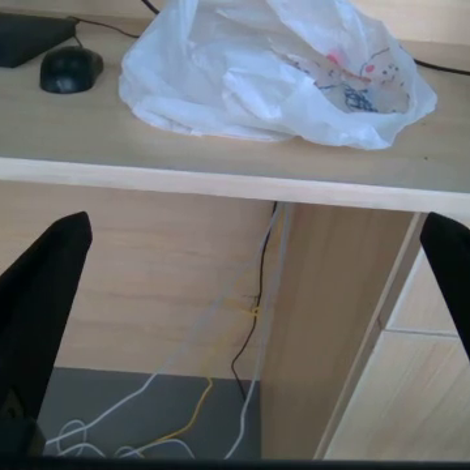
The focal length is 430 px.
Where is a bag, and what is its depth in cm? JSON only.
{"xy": [269, 65], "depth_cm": 28.0}
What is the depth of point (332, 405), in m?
0.51
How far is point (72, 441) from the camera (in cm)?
103.9
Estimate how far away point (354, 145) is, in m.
0.28
